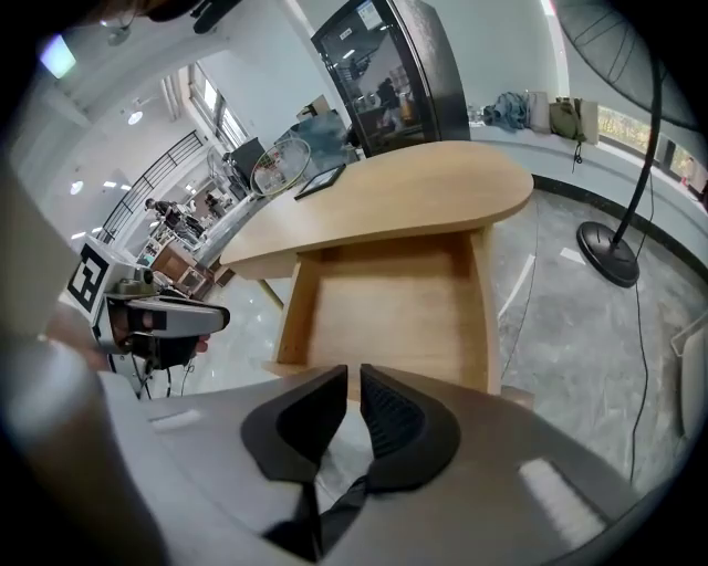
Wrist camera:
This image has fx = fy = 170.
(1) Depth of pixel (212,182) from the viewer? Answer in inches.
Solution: 182.9 inches
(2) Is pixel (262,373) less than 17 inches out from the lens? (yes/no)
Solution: no
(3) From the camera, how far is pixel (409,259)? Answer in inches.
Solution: 12.4 inches
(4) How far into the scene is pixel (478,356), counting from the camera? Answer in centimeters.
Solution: 19.7 centimeters
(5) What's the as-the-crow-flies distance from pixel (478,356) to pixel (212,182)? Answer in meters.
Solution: 8.049 meters
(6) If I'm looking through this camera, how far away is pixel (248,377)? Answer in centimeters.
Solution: 74.9 centimeters
